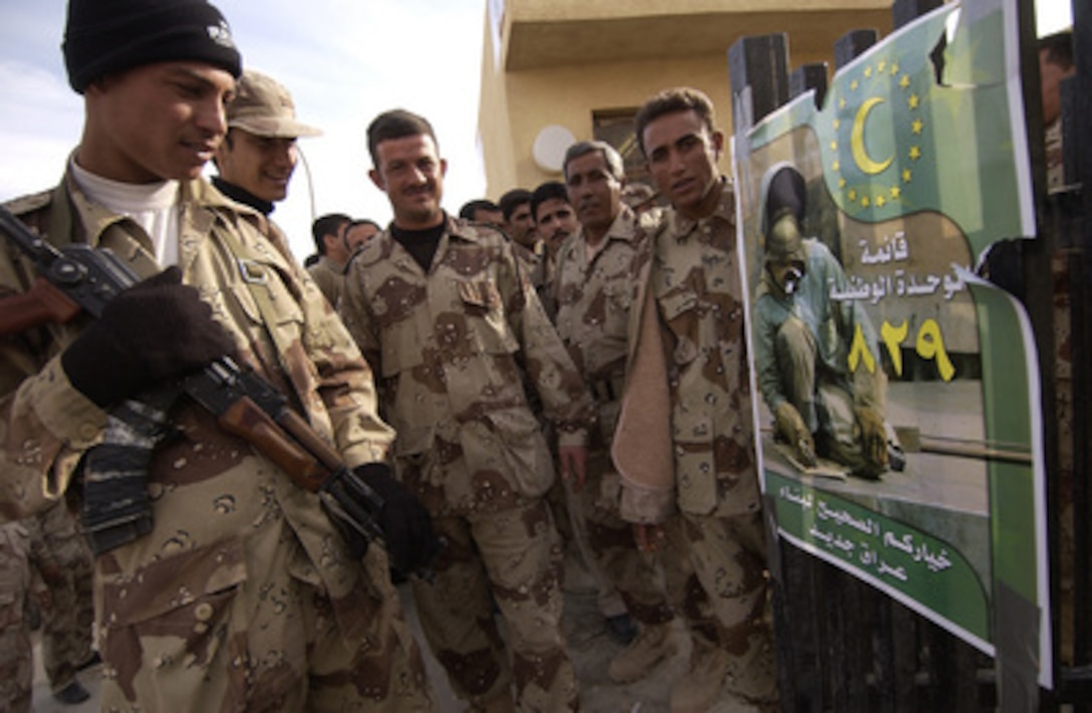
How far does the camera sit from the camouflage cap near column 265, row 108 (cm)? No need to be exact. 182
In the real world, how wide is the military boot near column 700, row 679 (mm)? 91
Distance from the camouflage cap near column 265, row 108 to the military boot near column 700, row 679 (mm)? 1682
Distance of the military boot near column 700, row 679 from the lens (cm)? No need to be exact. 194
